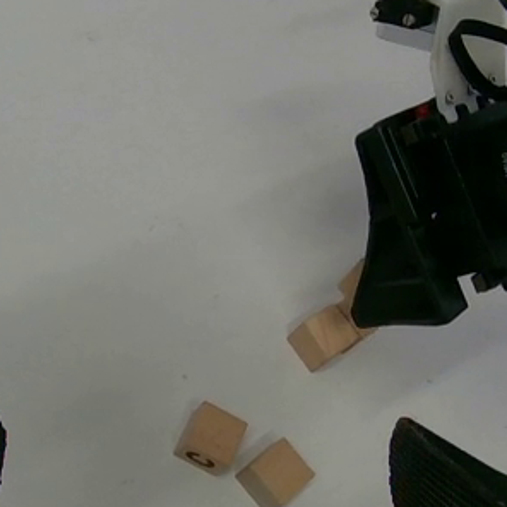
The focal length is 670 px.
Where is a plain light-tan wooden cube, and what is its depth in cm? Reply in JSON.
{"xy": [280, 473], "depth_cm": 39.5}
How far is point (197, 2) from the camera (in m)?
0.561
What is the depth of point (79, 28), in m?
0.512
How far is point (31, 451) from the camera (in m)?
0.385
